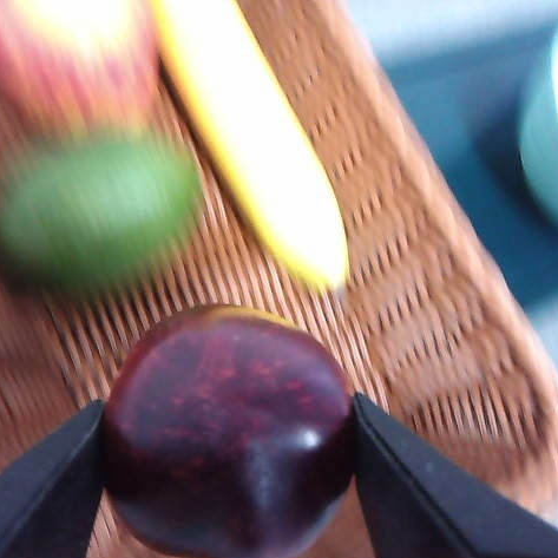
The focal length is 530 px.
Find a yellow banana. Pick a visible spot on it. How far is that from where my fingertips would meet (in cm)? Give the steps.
Where the fingertips would meet: at (235, 412), depth ~ 12.3 cm
Yellow banana: at (251, 135), depth ~ 22.5 cm
Ahead = object depth - fingertip depth = 22.5 - 12.3 = 10.2 cm
Right of the fingertips ~ 0.8 cm
Down from the fingertips ~ -9.2 cm
Straight-line distance = sqrt(ahead**2 + right**2 + down**2) = sqrt(10.2**2 + 0.8**2 + (-9.2)**2) = 13.8 cm
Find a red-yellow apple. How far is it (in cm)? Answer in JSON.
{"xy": [70, 53], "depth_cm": 19.4}
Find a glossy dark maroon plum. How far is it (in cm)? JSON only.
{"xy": [230, 431], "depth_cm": 9.9}
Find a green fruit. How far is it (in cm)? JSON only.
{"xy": [94, 211], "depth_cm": 18.8}
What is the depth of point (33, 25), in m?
0.192
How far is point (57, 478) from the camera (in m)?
0.089
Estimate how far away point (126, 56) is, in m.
0.202
